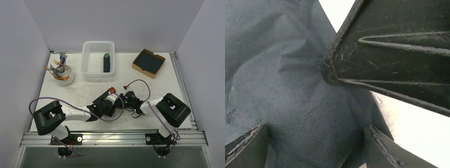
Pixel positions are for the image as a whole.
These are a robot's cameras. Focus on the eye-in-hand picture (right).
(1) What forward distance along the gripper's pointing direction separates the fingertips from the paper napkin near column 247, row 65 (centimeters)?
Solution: 2.2 cm.
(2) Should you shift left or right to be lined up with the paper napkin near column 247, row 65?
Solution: Left.
